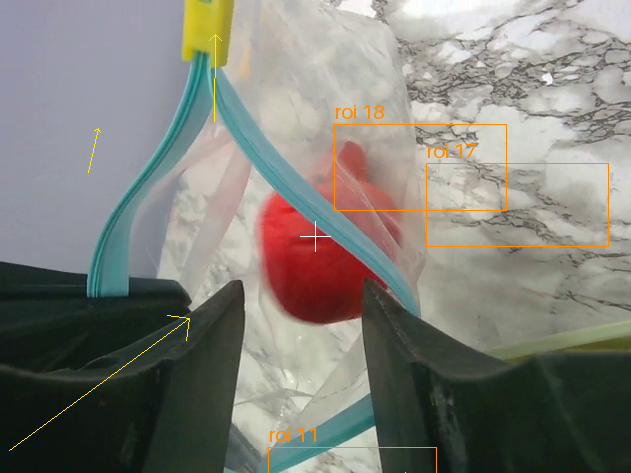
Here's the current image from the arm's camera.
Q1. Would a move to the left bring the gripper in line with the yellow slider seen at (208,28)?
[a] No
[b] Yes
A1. b

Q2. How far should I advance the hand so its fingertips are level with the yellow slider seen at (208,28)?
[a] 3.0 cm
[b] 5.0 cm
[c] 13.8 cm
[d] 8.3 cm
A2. a

